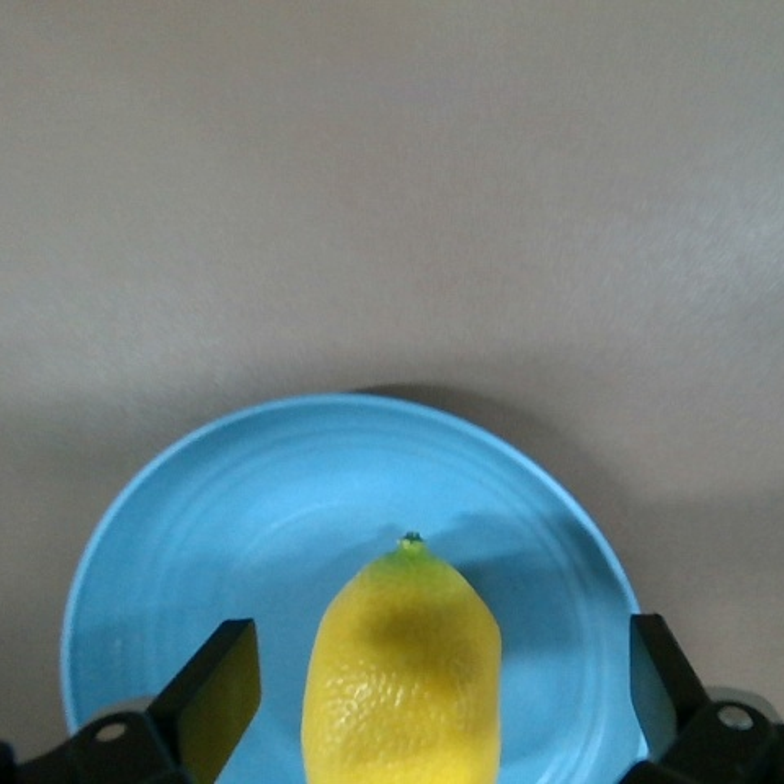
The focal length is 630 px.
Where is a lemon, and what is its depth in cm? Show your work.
Pixel: (402, 685)
Endpoints: (311, 659), (498, 659)
Span in pixels = 498 - 311 = 187 px
Real span ~ 5.5 cm
Distance = focal length * real span / span in pixels = 630 * 5.5 / 187 = 18.5 cm
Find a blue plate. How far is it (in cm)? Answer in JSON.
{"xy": [267, 507], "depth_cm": 22.1}
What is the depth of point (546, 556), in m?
0.212
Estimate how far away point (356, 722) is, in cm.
17.0
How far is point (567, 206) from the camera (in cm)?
21.3
